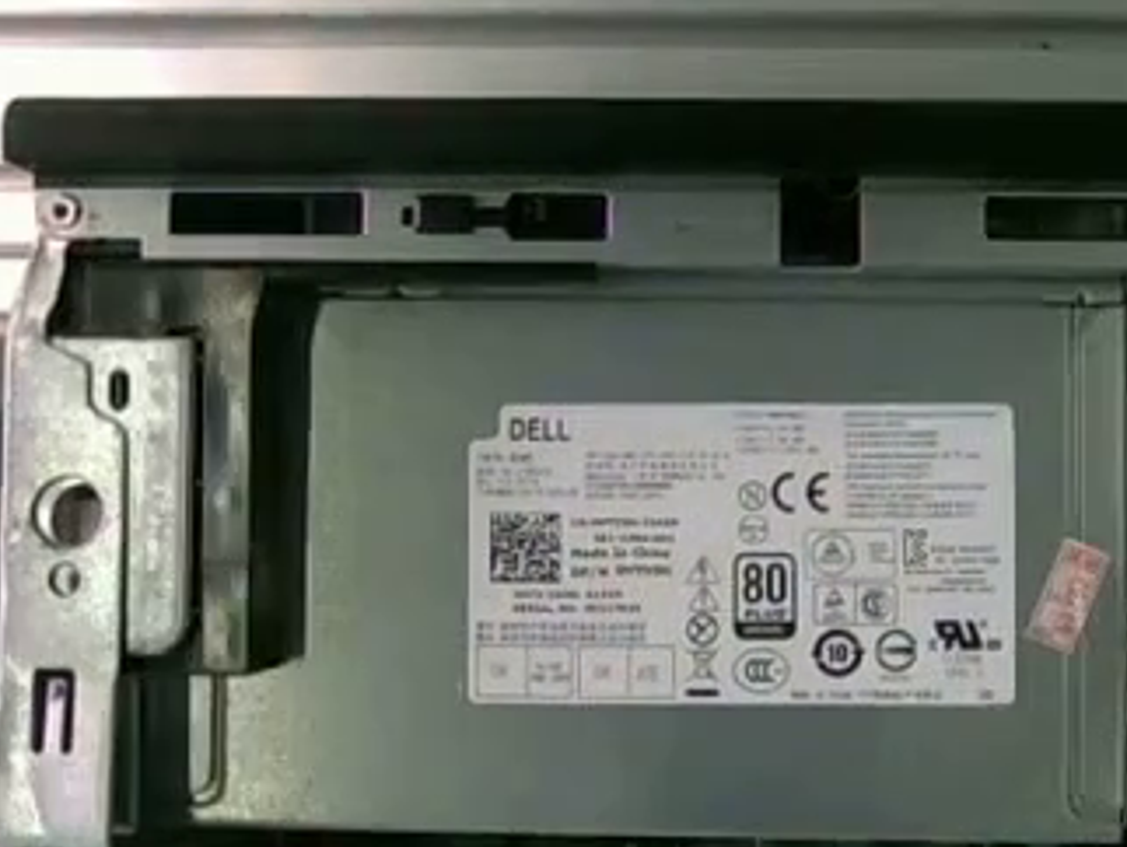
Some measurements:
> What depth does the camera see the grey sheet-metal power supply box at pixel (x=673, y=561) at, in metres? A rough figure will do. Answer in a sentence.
From where the picture was taken, the grey sheet-metal power supply box at pixel (x=673, y=561) is about 0.20 m away.
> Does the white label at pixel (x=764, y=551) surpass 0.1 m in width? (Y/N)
N.
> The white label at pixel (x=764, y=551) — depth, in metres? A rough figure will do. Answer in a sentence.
The white label at pixel (x=764, y=551) has a depth from the camera of 0.20 m.
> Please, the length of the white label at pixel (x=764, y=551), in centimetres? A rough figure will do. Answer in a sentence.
Taking its longest dimension, the white label at pixel (x=764, y=551) measures about 8 cm.
